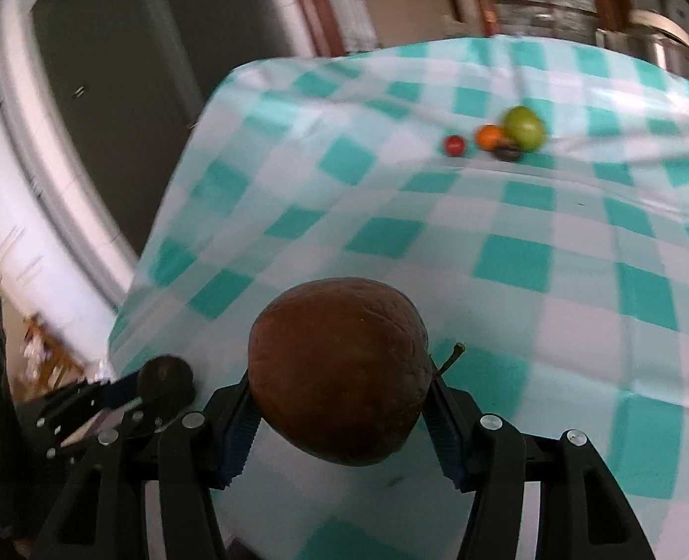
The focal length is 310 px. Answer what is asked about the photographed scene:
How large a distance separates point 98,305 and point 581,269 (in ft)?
5.352

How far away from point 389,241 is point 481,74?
1.203 ft

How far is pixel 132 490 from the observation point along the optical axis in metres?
0.048

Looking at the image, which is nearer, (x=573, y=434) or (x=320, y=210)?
(x=573, y=434)

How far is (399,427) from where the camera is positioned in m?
0.080

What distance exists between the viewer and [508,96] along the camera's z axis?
35.6 cm

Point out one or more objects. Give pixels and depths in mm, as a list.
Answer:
- brown apple (338, 368): 79 mm

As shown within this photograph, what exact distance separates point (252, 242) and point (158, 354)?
15.1cm

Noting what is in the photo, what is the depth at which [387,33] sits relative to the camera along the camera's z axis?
234.0 centimetres

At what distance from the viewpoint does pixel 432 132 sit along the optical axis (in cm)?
36.4

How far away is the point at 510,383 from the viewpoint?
0.433 ft

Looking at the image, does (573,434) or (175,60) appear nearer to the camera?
(573,434)

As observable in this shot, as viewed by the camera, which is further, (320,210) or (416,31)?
(416,31)

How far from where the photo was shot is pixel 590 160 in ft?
0.917

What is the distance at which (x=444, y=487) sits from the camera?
0.105 metres

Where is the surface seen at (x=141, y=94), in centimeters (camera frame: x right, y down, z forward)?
(-53.6, -49.7, 56.4)

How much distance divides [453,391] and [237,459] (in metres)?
0.069

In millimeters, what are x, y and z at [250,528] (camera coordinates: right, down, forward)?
(-46, 121, 107)
